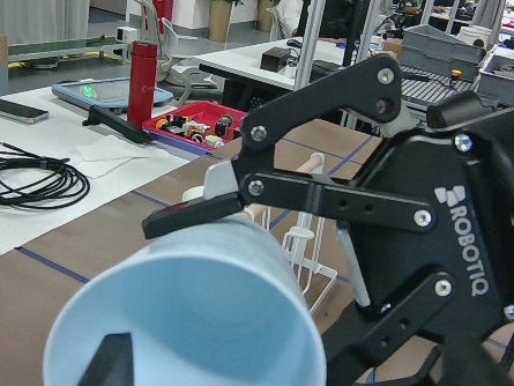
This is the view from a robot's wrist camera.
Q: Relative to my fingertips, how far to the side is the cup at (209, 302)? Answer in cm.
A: left: 3.1
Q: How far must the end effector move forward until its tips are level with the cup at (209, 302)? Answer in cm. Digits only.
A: 7.0
